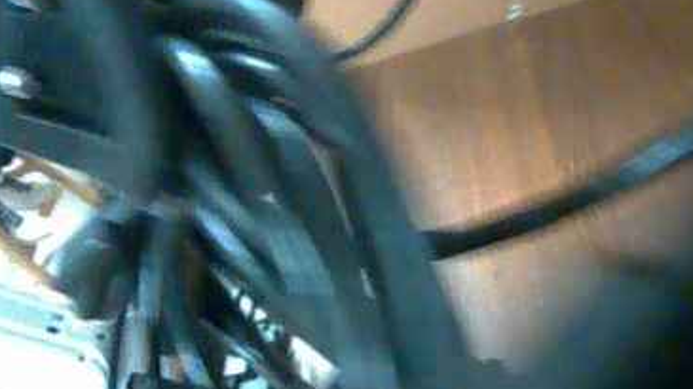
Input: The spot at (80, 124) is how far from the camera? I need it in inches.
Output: 5.3 inches
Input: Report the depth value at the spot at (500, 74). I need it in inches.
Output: 31.2 inches
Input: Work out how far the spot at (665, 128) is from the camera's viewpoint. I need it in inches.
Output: 24.7 inches
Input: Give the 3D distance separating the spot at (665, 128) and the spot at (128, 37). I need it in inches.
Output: 25.3 inches
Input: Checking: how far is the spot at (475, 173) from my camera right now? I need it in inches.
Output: 27.5 inches
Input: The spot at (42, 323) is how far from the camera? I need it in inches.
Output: 17.6 inches
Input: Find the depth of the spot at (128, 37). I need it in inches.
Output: 4.6 inches
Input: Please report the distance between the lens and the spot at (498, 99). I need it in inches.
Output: 30.0 inches
